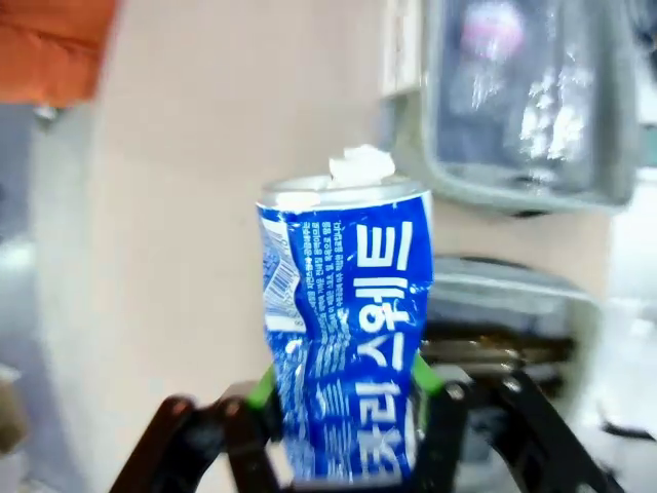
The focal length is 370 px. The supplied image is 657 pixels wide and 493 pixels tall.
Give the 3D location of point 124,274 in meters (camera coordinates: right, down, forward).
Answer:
(-0.229, 0.025, 0.374)

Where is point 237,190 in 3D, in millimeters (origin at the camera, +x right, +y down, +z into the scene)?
(-89, -60, 352)

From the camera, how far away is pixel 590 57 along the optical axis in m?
0.29

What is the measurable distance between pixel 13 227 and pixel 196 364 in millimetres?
1636

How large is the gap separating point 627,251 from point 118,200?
732 millimetres

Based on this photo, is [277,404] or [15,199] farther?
[15,199]

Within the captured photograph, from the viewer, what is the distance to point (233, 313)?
375 millimetres

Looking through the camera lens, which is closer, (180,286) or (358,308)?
(358,308)

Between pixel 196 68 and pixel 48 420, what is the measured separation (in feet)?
7.01

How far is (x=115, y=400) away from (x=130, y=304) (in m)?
0.15

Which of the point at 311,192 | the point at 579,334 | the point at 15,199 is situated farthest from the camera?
the point at 15,199

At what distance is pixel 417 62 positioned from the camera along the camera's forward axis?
0.25 metres

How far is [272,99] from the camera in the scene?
335 millimetres

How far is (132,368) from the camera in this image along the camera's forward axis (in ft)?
1.29

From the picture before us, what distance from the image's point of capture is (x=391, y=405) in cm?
11.0

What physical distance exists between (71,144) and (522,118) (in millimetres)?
1553

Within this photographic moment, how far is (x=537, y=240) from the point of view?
0.35 metres

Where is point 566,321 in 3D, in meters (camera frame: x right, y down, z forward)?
(0.257, 0.075, 0.343)

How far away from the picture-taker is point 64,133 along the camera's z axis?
1203 mm

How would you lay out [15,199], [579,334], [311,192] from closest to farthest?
[311,192]
[579,334]
[15,199]

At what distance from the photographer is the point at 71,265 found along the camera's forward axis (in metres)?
1.31

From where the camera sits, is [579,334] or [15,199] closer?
[579,334]

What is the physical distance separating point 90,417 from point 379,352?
1.96 meters
